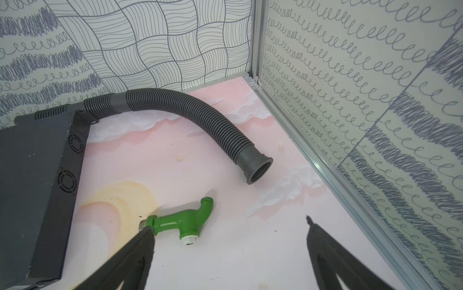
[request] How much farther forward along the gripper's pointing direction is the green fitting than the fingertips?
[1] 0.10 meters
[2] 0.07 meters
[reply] [1] 0.10 meters
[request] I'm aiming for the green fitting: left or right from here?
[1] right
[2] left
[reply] [2] left
